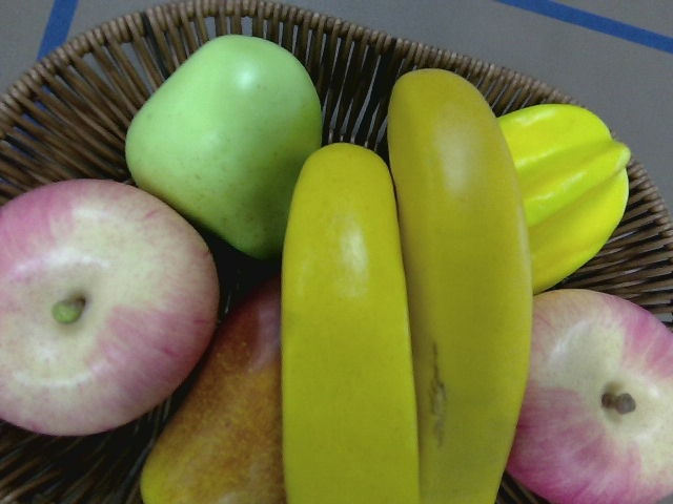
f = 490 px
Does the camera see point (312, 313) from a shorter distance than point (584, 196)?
yep
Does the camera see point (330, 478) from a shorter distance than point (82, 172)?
yep
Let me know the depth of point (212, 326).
~0.159 m
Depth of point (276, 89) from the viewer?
~0.164 m
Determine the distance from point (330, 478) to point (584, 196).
~0.135 m
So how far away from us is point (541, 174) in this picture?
~0.176 m
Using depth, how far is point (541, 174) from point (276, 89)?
~0.099 m
